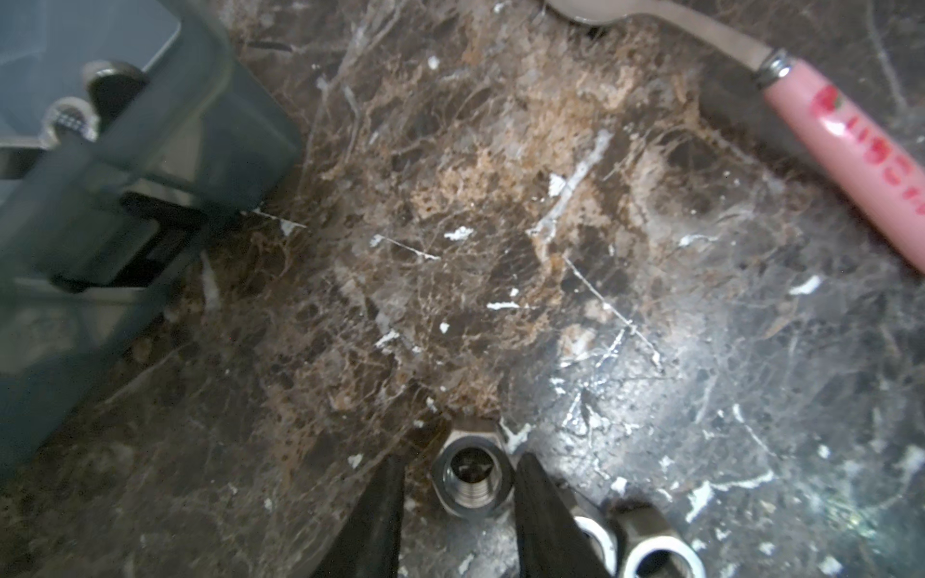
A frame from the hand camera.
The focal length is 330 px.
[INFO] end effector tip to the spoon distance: 14 centimetres
